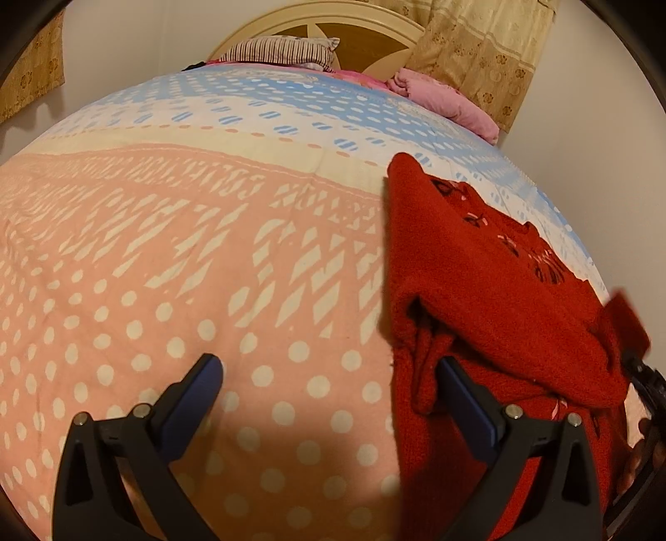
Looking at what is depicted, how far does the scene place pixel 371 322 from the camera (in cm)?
12.8

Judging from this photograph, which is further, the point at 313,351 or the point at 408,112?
the point at 408,112

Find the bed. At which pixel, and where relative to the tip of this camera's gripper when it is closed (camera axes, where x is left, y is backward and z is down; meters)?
[167,258], offset (0.090, 0.005, -0.049)

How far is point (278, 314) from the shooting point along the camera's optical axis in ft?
0.395

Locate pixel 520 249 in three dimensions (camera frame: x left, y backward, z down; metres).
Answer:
(-0.218, -0.220, -0.038)

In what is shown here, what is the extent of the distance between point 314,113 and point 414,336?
1.240 ft

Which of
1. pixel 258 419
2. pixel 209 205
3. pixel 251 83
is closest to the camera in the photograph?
pixel 258 419

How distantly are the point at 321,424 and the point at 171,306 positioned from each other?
3.51 inches

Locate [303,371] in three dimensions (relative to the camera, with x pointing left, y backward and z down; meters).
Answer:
(0.009, -0.105, 0.038)

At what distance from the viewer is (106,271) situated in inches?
4.23

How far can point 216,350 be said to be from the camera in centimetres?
10.2

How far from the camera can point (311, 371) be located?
0.348 ft

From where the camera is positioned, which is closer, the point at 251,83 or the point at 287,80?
the point at 251,83

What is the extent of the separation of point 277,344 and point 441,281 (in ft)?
0.278

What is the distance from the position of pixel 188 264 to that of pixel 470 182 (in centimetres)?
39.7

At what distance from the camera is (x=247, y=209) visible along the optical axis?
16.3 centimetres

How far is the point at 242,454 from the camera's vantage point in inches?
3.05

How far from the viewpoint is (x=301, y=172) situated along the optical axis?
209 millimetres
